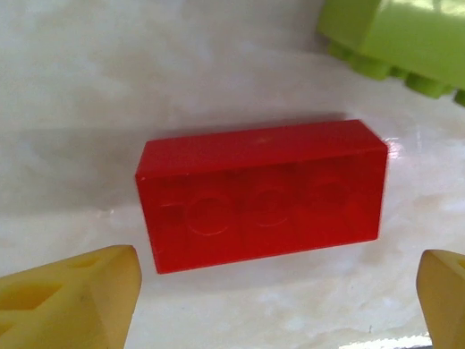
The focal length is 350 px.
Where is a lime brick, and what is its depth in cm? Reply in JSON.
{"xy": [452, 37], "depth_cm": 7.5}
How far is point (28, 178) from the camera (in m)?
0.100
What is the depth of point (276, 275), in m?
0.134
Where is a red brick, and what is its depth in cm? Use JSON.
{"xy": [264, 192], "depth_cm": 9.2}
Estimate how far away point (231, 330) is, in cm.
14.2
